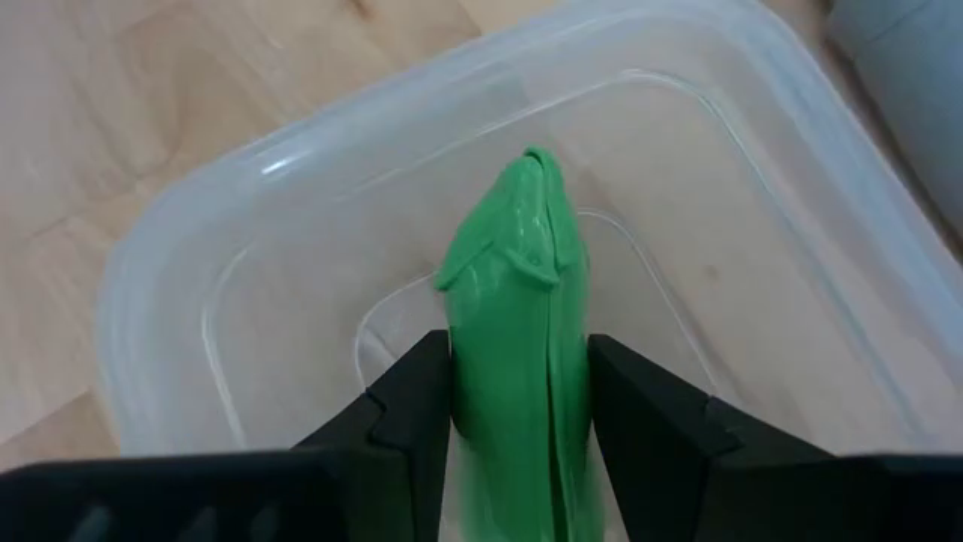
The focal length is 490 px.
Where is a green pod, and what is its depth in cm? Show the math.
Position in the image: (518, 286)
Opposite edges: (453, 351), (585, 343)
Size in the image = √((585 - 453)² + (351 - 343)²) = 132 px
True size ≈ 2.5 cm
Distance = focal length · true size / size in the image = 490 · 2.5 / 132 = 9.3 cm
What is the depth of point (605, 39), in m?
0.128
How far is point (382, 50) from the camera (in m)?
0.130
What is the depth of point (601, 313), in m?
0.118
